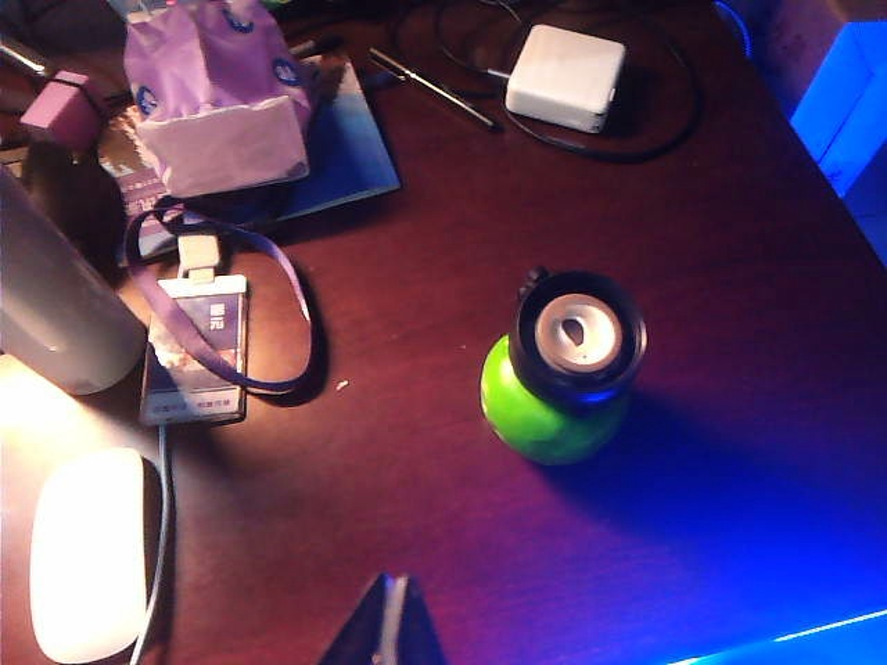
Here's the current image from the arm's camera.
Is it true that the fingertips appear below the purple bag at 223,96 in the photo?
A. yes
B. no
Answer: A. yes
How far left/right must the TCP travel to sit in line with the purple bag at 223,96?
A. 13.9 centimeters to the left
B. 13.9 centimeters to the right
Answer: A. 13.9 centimeters to the left
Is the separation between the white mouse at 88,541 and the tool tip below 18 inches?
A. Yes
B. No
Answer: A. Yes
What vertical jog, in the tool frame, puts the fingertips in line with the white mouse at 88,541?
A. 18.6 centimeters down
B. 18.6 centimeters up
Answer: A. 18.6 centimeters down
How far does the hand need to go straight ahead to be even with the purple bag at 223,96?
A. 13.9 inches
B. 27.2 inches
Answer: A. 13.9 inches
